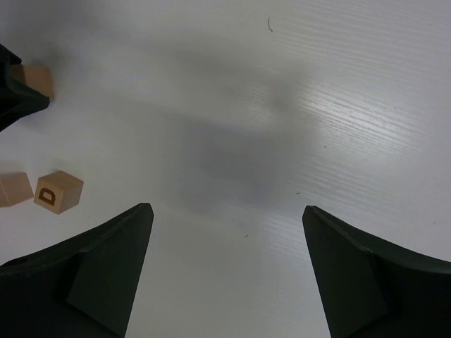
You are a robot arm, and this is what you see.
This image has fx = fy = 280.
How far must the arm move sideways so the gripper is aligned with the plain cube near x=15, y=189? 22.7 centimeters to the left.
Estimate how much forward motion is left before the fingertips come level with the plain cube near x=15, y=189. 10.0 centimeters.
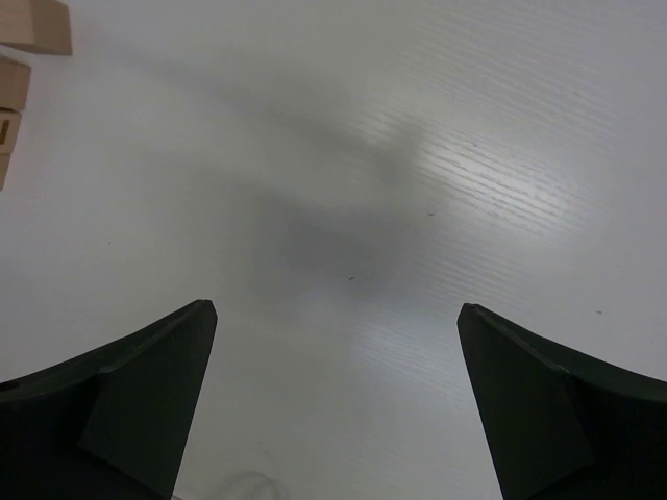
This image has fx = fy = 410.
How far must the arm move sideways so the gripper is aligned with the blocks near x=29, y=31? 17.8 centimeters to the left.
Estimate how much forward motion is left before the fingertips come level with the blocks near x=29, y=31. 17.6 centimeters.
